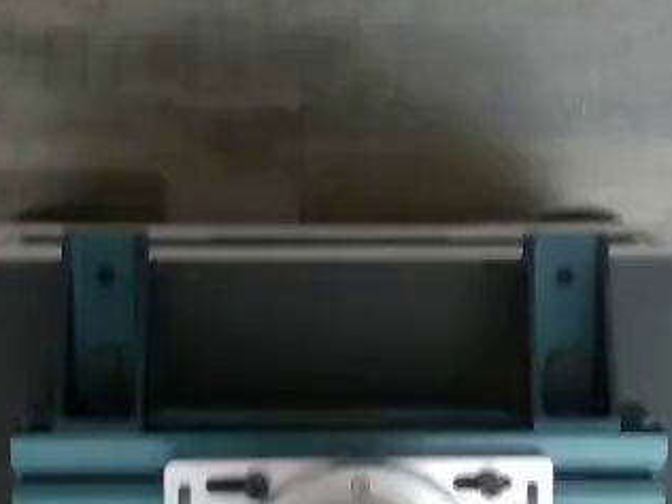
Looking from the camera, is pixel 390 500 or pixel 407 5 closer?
pixel 390 500

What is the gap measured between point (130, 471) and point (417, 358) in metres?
0.17

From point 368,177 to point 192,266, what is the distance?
0.34 meters

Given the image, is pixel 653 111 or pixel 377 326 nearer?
pixel 377 326

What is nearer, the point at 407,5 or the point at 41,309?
the point at 41,309

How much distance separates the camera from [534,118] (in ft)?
3.27

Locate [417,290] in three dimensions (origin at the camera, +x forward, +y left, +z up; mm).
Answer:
(699, -45, -21)

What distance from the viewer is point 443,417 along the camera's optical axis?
697 millimetres

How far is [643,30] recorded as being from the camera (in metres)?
0.98

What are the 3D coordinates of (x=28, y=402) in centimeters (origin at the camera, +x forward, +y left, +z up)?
(69.6, 16.5, -8.1)

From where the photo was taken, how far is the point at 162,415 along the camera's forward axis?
26.93 inches

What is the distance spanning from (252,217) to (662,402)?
394 millimetres

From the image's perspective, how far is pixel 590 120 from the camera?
1.00 meters

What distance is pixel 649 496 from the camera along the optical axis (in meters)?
0.69

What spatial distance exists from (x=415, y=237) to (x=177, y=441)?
18.2cm

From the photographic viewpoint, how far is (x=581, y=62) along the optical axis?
3.240 feet

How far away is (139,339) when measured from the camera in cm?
67.1

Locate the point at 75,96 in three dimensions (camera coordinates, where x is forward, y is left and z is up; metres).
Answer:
(0.979, 0.200, 0.119)

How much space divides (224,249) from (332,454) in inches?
5.09

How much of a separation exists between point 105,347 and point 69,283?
3.9 centimetres

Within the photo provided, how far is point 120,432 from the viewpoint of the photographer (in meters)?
0.66
